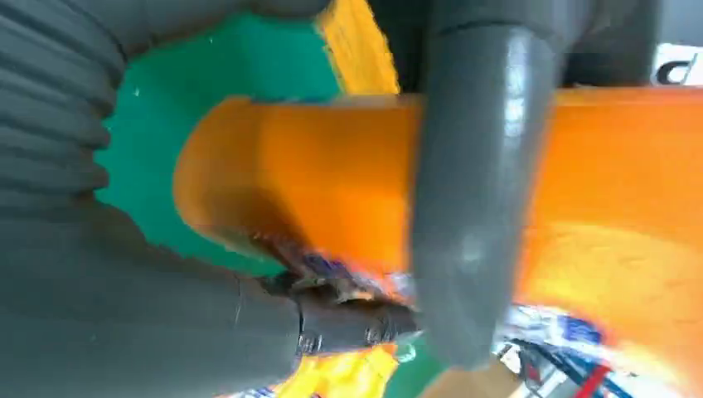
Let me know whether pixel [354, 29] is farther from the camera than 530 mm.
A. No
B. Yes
A

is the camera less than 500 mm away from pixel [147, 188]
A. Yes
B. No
A

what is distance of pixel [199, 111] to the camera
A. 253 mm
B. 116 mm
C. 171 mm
A

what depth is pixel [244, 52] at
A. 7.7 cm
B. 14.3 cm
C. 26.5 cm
C

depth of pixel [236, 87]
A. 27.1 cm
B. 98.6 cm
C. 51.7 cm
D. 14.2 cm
A

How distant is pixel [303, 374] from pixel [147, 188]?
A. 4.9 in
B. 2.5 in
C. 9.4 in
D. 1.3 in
C

